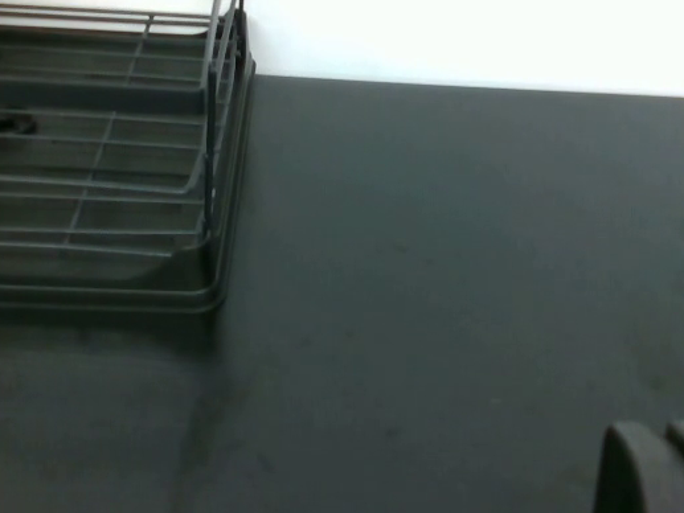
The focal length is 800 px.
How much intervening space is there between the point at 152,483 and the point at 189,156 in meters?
0.237

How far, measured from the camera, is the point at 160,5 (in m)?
0.627

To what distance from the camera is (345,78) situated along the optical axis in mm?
643

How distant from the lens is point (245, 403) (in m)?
0.372

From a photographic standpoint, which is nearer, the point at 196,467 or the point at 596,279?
the point at 196,467

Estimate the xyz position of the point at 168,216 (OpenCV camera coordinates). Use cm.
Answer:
(-9.9, -2.3, 46.0)

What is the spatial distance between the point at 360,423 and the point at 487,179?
9.07 inches

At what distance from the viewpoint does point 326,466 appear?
1.148ft

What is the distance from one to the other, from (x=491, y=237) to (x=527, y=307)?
62 mm

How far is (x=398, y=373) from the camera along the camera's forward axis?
395 mm

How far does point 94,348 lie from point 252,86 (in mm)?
281

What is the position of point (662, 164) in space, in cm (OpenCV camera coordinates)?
(22.7, -6.5, 57.4)

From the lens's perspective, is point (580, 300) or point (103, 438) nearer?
point (103, 438)

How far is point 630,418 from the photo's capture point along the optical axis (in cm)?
38.9

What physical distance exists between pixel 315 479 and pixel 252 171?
0.235 metres

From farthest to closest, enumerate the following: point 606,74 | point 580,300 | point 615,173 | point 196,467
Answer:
point 606,74, point 615,173, point 580,300, point 196,467

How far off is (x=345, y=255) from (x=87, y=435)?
0.177 m

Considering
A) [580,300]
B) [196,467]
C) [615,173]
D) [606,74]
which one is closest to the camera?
[196,467]

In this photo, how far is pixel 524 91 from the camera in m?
0.638

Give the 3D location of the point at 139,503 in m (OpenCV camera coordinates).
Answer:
(-0.082, 0.101, 0.327)

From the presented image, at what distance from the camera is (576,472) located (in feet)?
1.184

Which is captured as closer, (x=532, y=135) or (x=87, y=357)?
(x=87, y=357)

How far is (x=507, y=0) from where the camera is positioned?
2.022ft
